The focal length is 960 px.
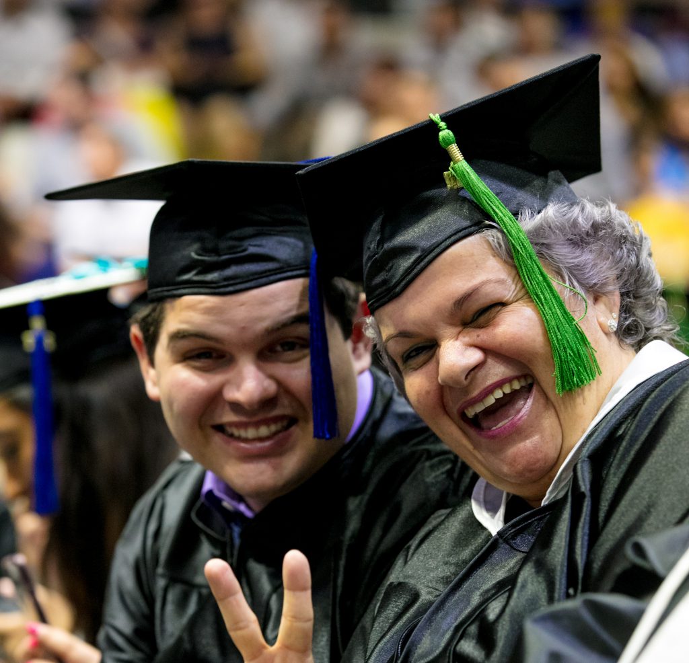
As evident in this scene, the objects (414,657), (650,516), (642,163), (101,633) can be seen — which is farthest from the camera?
(642,163)

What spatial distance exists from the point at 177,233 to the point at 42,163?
191 inches

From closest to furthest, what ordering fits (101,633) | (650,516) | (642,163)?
(650,516)
(101,633)
(642,163)

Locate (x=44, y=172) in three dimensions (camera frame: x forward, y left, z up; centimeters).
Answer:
(644, 202, 107)

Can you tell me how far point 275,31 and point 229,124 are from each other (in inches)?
38.3

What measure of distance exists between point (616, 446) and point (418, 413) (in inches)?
13.8

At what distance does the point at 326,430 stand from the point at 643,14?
6054 mm

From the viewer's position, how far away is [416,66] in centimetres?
667

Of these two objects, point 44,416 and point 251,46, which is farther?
point 251,46

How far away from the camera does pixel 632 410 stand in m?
1.37

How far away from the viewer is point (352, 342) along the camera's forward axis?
204cm

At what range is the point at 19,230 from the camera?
236 inches

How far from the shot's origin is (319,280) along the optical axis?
1.86 m

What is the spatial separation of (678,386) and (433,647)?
1.70 feet

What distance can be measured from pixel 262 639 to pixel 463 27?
5926 mm

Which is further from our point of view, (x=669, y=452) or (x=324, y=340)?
(x=324, y=340)

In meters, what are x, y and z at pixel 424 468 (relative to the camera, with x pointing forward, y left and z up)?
(1.91, -0.16, -0.27)

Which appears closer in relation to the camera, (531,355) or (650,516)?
(650,516)

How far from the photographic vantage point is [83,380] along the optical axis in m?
2.88

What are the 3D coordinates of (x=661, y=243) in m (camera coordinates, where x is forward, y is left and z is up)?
(5.22, -1.73, 0.48)

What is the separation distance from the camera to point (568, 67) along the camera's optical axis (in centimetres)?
152

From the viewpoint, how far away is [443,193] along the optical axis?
1.54 m

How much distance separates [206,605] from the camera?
2027 mm
